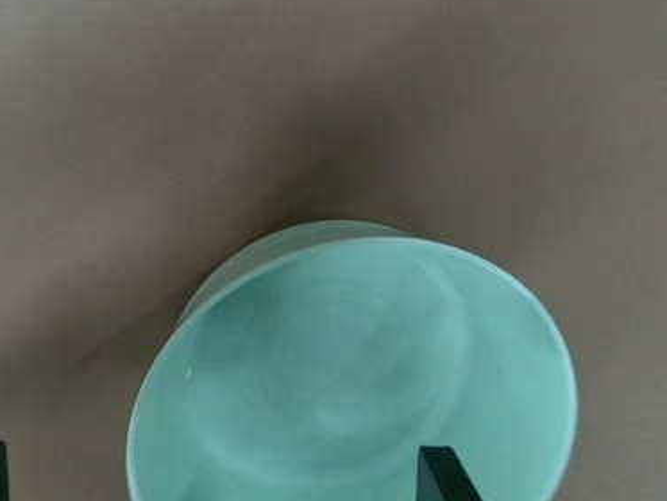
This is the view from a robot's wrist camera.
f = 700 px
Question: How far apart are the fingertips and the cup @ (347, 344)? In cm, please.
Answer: Around 6.4 centimeters to the cup @ (347, 344).

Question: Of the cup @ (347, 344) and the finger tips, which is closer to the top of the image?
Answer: The cup @ (347, 344) is nearer the top of the image than the finger tips.

